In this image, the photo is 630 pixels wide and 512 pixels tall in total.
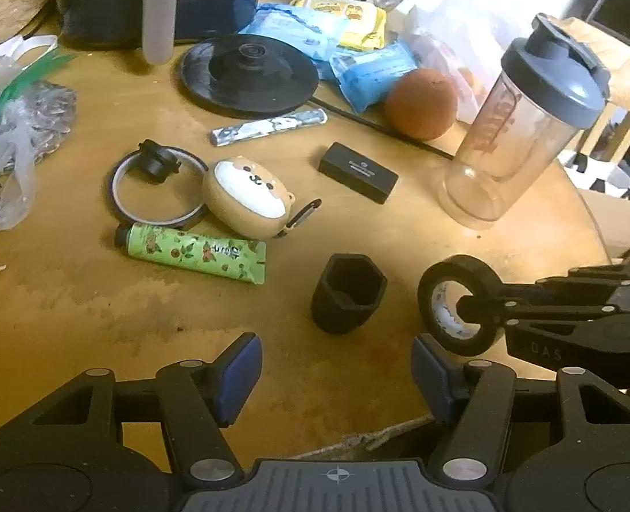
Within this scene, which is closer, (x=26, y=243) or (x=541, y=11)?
(x=26, y=243)

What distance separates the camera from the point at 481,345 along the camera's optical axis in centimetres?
26.9

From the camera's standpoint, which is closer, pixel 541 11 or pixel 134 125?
pixel 134 125

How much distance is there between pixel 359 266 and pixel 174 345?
13.4 centimetres

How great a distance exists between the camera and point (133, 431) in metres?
0.232

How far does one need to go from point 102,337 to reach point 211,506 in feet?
0.794

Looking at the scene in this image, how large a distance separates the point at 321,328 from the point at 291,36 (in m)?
0.363

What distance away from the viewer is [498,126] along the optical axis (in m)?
0.312

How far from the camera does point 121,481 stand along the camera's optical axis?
0.182 ft

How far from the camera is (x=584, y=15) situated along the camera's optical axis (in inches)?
34.59

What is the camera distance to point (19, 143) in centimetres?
29.5

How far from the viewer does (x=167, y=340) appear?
27.0 centimetres

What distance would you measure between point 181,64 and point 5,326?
1.090 ft

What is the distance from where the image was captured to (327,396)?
0.904 feet

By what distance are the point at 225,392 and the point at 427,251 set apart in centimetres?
29.3

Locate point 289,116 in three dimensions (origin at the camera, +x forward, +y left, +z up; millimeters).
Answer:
(403, 26, 136)

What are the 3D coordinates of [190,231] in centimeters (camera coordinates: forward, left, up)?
(32.0, 9.7, 1.9)

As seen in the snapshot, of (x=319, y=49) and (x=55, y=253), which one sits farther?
(x=319, y=49)

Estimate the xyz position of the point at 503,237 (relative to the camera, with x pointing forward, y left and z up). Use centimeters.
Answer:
(39.9, -18.9, 1.8)

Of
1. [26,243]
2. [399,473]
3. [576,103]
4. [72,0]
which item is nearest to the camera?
[399,473]

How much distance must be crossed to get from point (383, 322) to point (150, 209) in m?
0.202

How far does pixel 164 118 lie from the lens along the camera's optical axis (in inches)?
14.90

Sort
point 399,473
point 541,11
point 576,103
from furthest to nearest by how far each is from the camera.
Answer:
1. point 541,11
2. point 576,103
3. point 399,473
